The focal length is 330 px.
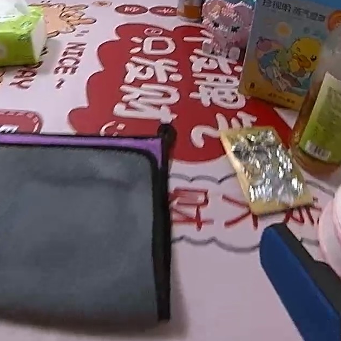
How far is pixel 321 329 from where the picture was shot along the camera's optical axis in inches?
3.00

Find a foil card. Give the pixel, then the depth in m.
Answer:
(266,173), 0.337 m

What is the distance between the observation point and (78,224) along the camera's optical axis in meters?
0.27

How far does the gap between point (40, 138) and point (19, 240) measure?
13.1 centimetres

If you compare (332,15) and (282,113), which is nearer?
(332,15)

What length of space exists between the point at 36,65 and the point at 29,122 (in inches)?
5.13

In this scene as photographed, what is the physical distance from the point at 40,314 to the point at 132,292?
0.08m

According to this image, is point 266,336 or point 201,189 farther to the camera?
point 201,189

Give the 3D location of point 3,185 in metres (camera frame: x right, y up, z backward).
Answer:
(-0.158, -0.018, -0.290)

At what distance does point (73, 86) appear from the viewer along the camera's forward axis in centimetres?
41.9

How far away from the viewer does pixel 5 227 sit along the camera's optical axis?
26.0cm

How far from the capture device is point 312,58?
0.36 meters

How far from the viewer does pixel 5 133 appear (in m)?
0.35

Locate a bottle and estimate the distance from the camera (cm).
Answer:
(336, 103), 28.2 cm

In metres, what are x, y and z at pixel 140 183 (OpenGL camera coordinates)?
(-0.028, -0.012, -0.307)

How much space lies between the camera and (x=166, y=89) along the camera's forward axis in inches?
16.96

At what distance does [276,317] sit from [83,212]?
18.9 cm

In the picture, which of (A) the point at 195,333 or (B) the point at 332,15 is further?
(B) the point at 332,15

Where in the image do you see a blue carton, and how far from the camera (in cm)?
(298, 38), 35.1 cm

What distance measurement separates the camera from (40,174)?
30.6 centimetres
